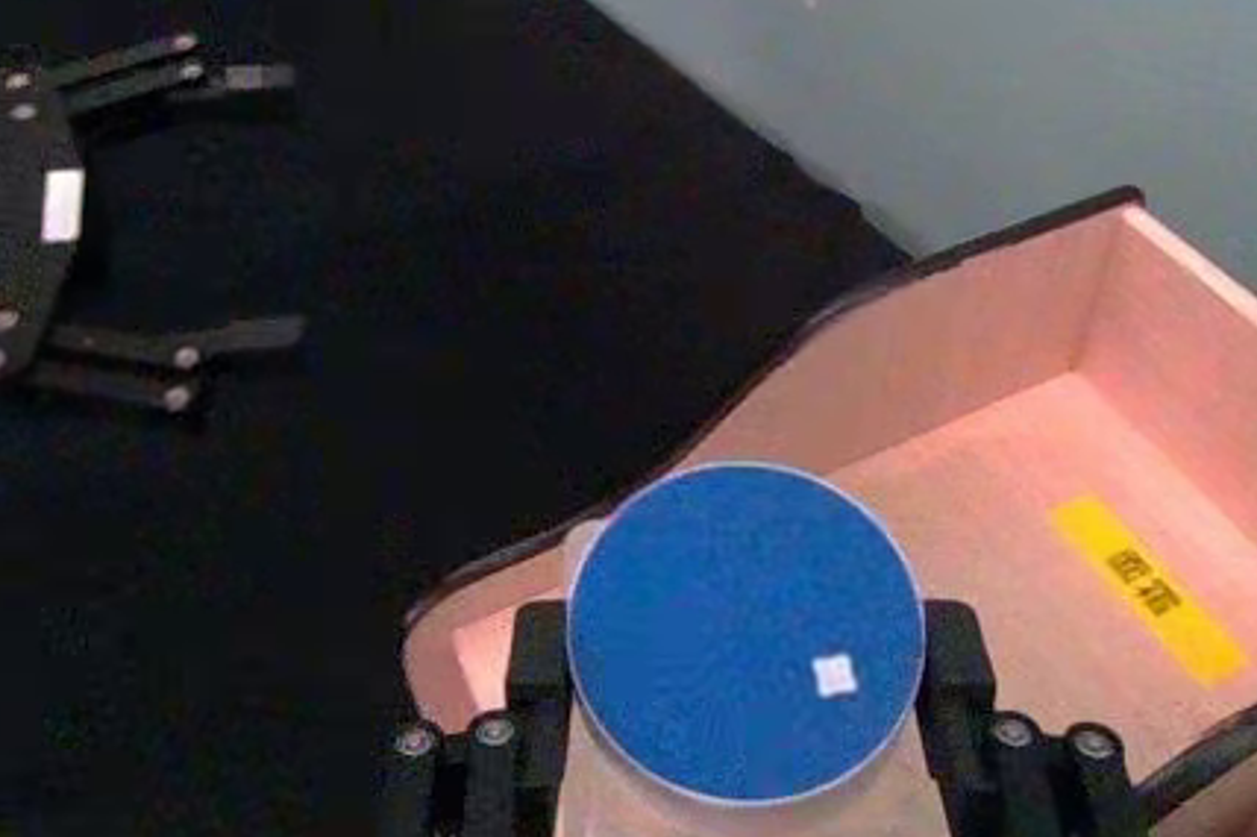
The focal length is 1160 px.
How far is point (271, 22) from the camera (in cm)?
61.9
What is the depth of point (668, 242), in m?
0.479
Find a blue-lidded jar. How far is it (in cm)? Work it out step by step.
Position in the image: (744, 635)
Opposite edges: (577, 687), (922, 660)
Size in pixels = √((922 - 577)² + (687 - 660)²) = 346 px
True size ≈ 4.4 cm
Distance = focal length × true size / size in pixels = 1160 × 4.4 / 346 = 14.8 cm
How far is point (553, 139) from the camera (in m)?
0.535
